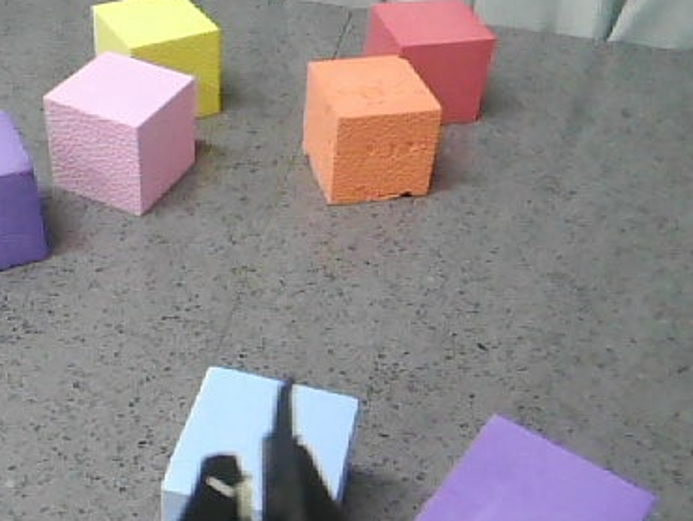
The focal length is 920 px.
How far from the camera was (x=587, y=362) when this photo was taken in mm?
459

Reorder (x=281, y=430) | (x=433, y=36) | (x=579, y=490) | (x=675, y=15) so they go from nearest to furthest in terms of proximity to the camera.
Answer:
(x=281, y=430)
(x=579, y=490)
(x=433, y=36)
(x=675, y=15)

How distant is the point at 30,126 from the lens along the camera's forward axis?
56.9 cm

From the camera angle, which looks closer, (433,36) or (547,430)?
(547,430)

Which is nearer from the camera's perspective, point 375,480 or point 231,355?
point 375,480

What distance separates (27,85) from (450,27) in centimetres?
28.1

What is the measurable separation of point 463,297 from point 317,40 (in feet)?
0.942

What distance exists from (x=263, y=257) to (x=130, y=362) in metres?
0.102

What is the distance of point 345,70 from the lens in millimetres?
537

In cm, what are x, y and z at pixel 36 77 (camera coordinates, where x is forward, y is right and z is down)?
(61.6, -21.2, -12.5)

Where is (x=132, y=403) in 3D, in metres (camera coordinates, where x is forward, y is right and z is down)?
(0.406, -0.096, 0.064)

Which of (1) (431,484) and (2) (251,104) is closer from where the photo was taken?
(1) (431,484)

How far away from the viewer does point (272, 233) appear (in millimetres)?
511

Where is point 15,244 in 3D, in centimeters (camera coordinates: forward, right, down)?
(45.8, -16.9, -0.8)

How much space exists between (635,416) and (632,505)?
11.9cm

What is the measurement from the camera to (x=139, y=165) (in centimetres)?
48.8

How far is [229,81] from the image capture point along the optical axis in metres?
0.634

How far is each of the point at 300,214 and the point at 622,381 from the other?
7.50 inches

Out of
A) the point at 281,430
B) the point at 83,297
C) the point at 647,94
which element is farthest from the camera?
the point at 647,94

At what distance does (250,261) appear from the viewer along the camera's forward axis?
491mm

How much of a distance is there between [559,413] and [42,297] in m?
0.254

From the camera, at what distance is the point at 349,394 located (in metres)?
0.426

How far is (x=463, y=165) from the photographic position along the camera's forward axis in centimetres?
58.1
